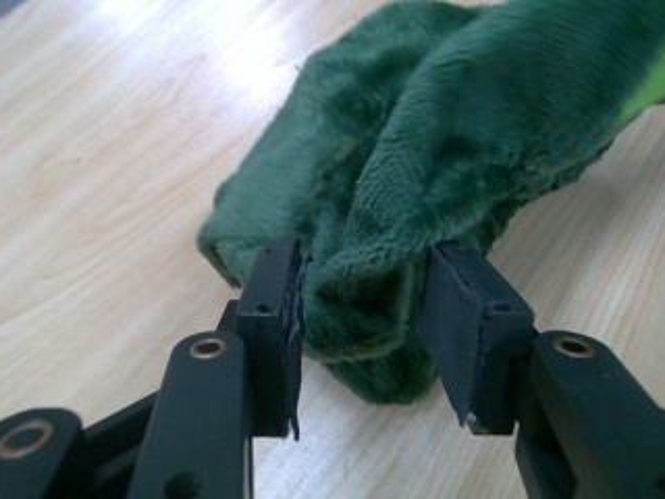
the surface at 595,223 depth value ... 19 cm
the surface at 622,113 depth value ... 14 cm
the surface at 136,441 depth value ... 6 cm
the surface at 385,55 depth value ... 16 cm
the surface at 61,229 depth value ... 23 cm
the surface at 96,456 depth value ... 6 cm
